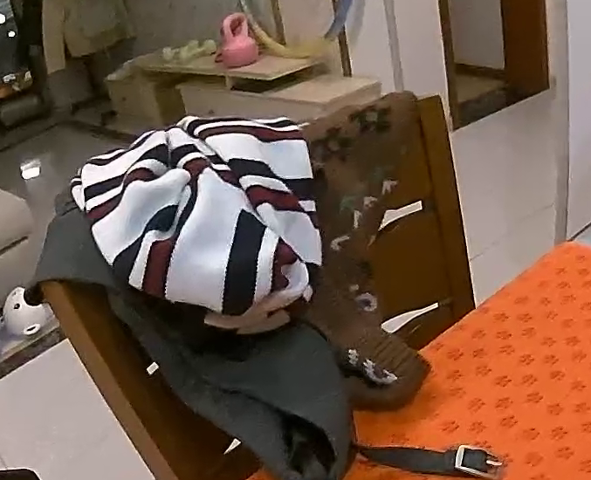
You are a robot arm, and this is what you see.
In camera coordinates, the spot at pixel [285, 437] has a depth of 14.9in.
Of the spot at pixel [53, 361] and the spot at pixel [443, 438], the one sitting further away is the spot at pixel [53, 361].
The depth of the spot at pixel [210, 41] is 144.2in.
Looking at the spot at pixel [216, 466] and the spot at pixel [432, 450], the camera sits closer to the spot at pixel [432, 450].
The spot at pixel [308, 366] appears at a camera distance of 16.5in.
The direct distance between the spot at pixel [443, 438] and the spot at pixel [432, 450] works out to 0.7in.
